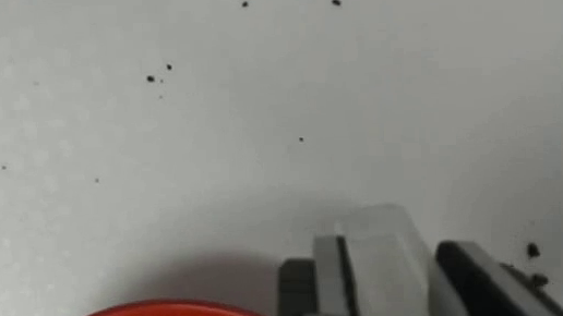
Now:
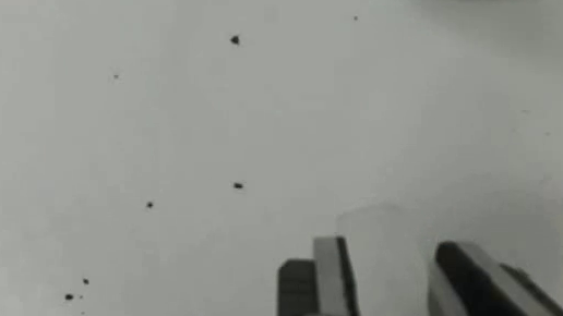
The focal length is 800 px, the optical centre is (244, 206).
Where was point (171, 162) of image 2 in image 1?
out of view
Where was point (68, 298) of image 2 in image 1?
[149, 80]
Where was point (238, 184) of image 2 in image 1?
[337, 1]
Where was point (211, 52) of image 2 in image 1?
out of view
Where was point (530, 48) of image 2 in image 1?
out of view
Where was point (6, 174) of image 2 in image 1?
out of view
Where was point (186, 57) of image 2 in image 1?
out of view
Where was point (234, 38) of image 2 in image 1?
out of view
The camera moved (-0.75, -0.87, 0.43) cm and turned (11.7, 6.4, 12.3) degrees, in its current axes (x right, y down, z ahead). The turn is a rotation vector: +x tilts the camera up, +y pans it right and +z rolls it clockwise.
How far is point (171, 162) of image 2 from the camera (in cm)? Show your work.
In image 1: out of view, so can't triangulate
Estimated depth ≈ 30.3 cm
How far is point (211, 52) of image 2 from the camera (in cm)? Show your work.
In image 1: out of view, so can't triangulate
Estimated depth ≈ 29.9 cm
